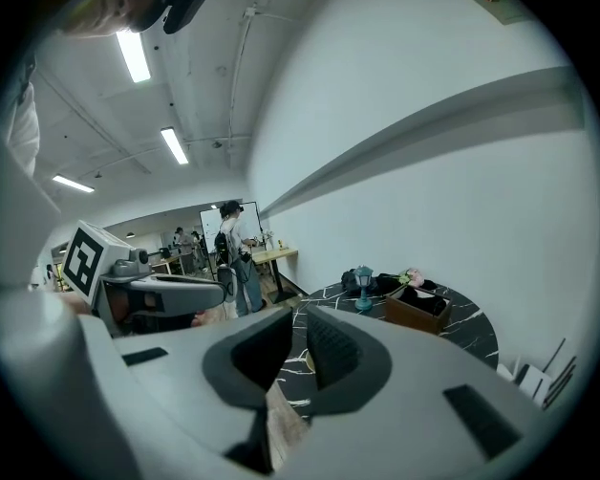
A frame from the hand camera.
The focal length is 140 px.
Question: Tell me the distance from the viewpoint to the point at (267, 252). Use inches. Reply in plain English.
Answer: Relative to the camera, the point at (267, 252) sits at a depth of 87.0in.

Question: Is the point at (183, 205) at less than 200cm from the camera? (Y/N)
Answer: N.

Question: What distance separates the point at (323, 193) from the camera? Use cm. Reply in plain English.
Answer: Looking through the camera, the point at (323, 193) is about 124.9cm away.

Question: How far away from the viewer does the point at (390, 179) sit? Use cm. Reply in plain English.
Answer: The z-distance from the camera to the point at (390, 179) is 68.6cm.

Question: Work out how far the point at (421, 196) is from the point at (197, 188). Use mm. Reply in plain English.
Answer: The distance separating the point at (421, 196) and the point at (197, 188) is roughly 4638mm.

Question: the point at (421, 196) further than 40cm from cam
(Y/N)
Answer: Y.

